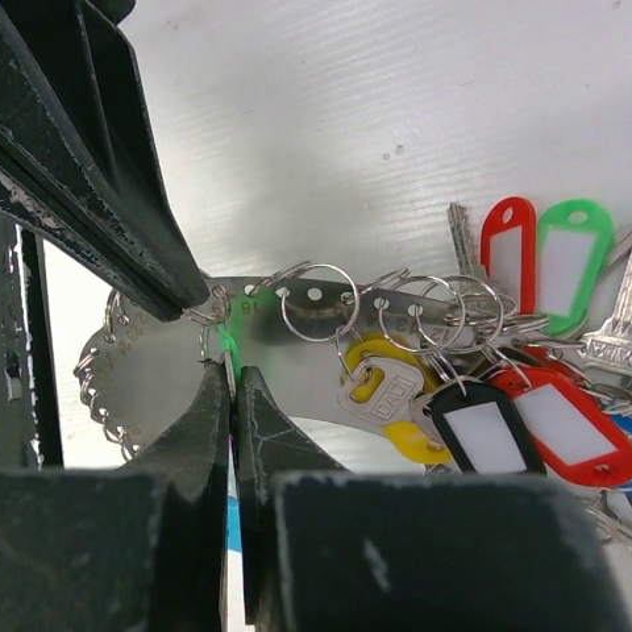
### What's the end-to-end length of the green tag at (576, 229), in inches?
1.7 in

